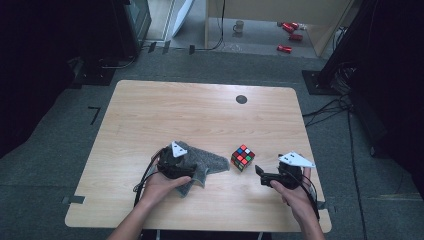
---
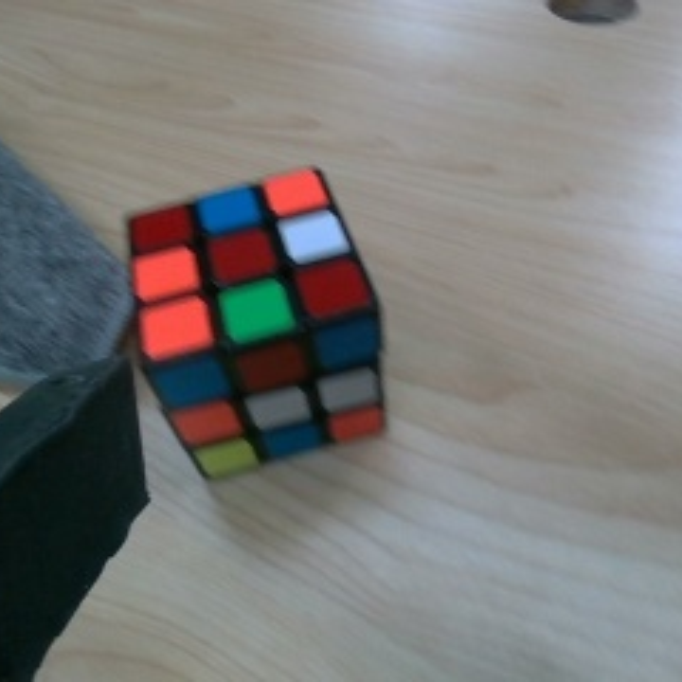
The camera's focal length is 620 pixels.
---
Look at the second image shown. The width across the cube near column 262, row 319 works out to 5 centimetres.
